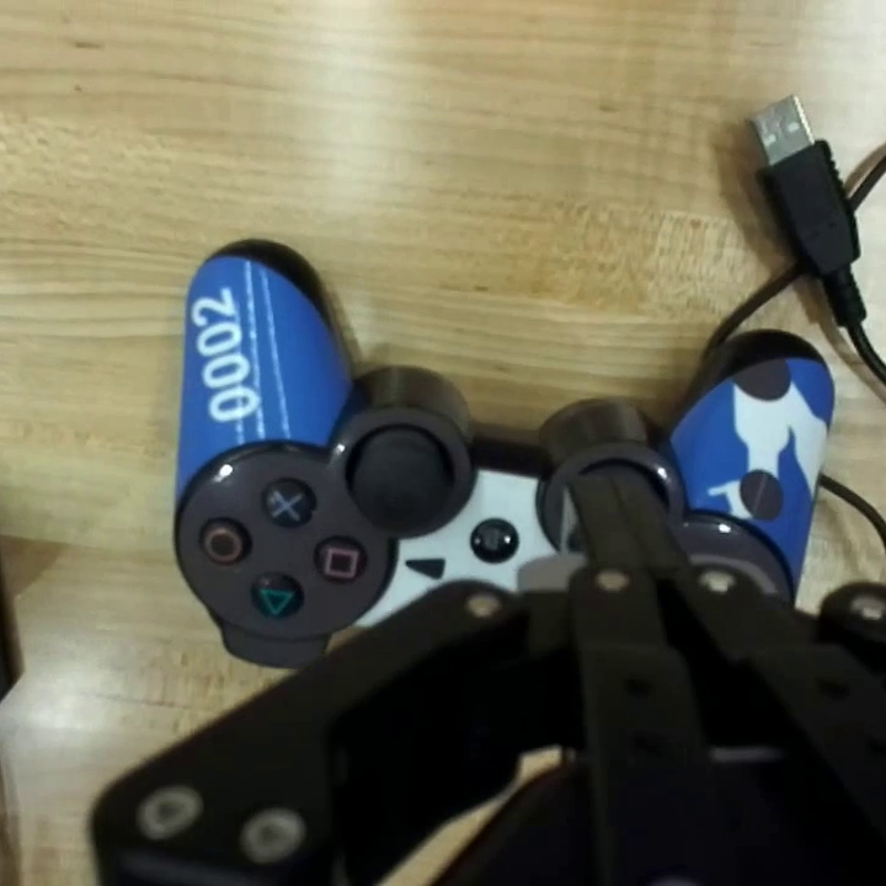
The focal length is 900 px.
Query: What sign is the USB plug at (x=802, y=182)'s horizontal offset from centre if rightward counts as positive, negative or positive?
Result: Positive
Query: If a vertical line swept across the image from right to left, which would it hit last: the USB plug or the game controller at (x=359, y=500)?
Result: The game controller
